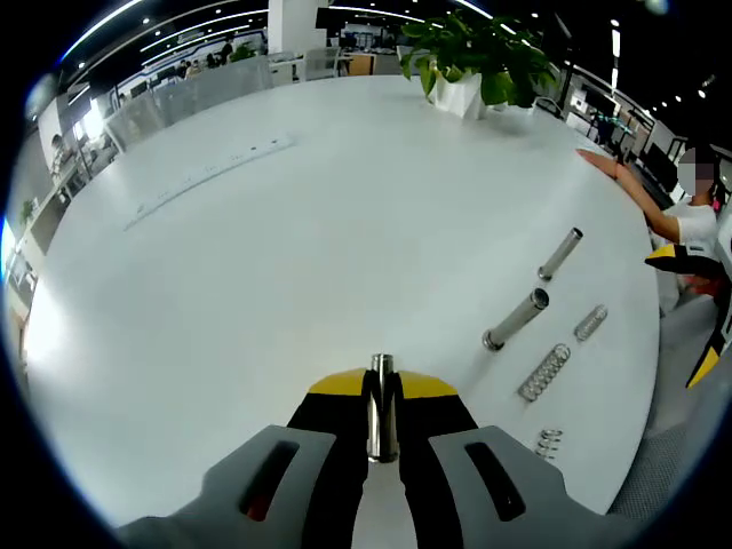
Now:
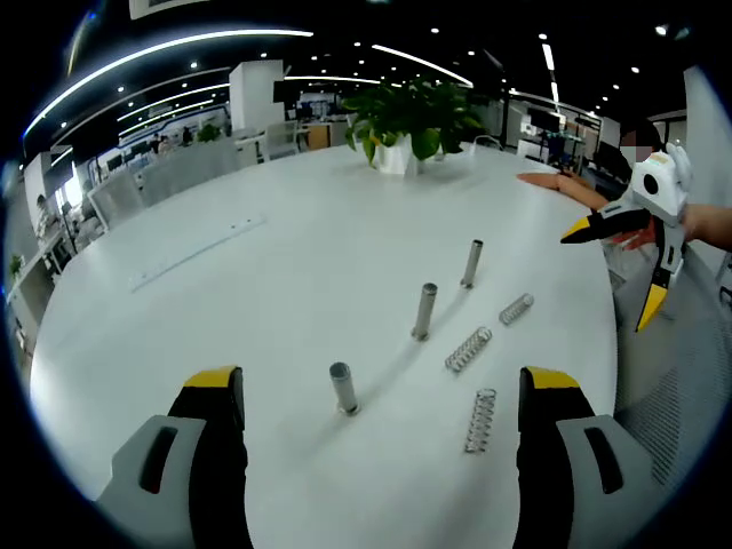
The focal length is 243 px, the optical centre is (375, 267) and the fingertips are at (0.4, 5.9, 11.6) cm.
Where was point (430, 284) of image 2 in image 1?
[540, 291]
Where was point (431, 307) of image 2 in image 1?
[529, 318]
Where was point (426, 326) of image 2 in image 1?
[507, 336]
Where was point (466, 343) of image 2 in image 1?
[543, 364]
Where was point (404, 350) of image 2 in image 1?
[474, 361]
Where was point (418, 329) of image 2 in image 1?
[494, 336]
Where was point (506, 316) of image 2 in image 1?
[581, 332]
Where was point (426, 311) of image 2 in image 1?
[519, 321]
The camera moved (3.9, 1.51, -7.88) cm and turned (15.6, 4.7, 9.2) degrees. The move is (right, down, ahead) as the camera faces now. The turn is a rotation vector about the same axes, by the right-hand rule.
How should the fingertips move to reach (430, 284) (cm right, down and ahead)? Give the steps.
In image 1: (540, 291)
Lens distortion: too large to triangulate
Depth: about 18.6 cm
Right of the camera = (x - centre x) * depth / focal length = (430 - 375) * 18.6 / 243 = 4.2 cm
Down from the camera = (y - centre y) * depth / focal length = (284 - 267) * 18.6 / 243 = 1.3 cm
Offset = (right, down, depth) - fingertips = (4.2, 1.3, 18.6) - (0.4, 5.9, 11.6) = (3.8, -4.6, 7.0) cm
Between the fingers? no
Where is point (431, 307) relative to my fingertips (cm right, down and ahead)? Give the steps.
In image 1: (529, 318)
Lens distortion: too large to triangulate
Depth: about 19.0 cm
Right of the camera: about 4.6 cm
Down from the camera: about 3.2 cm
Offset = (right, down, depth) - fingertips = (4.6, 3.2, 19.0) - (0.4, 5.9, 11.6) = (4.2, -2.7, 7.4) cm
Between the fingers? no
